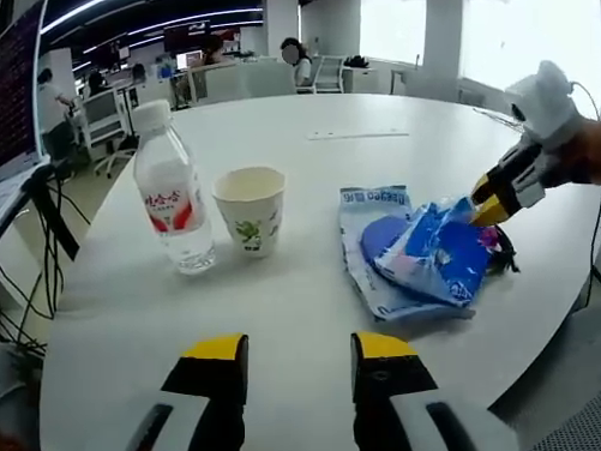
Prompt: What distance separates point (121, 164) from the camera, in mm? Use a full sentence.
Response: The distance between the lens and point (121, 164) is 2436 millimeters.

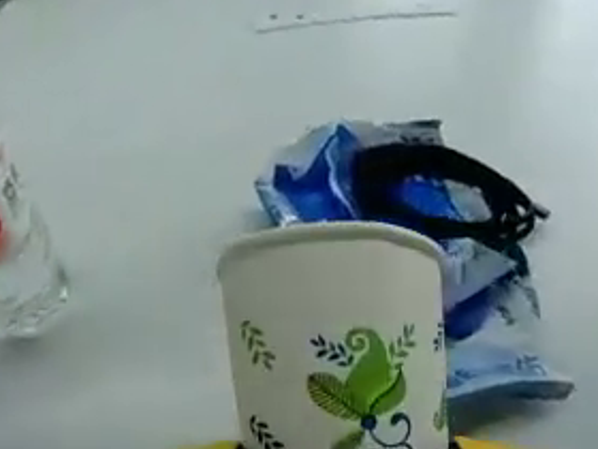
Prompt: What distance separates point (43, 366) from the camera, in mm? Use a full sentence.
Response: The distance between the lens and point (43, 366) is 212 millimeters.

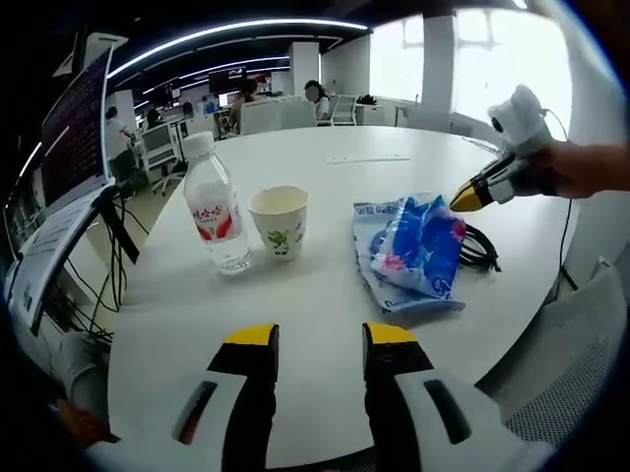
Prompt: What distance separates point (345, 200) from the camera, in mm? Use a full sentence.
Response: The distance between the lens and point (345, 200) is 401 millimeters.

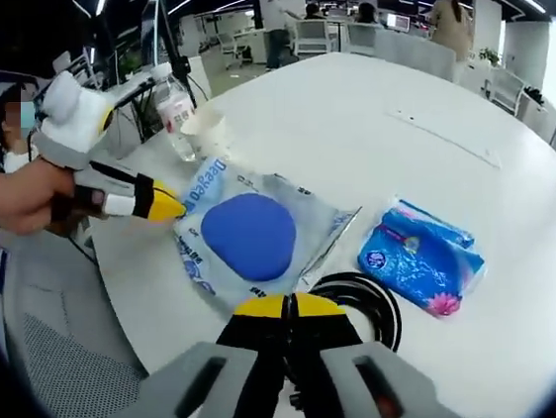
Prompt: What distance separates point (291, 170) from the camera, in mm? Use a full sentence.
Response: The distance between the lens and point (291, 170) is 293 millimeters.

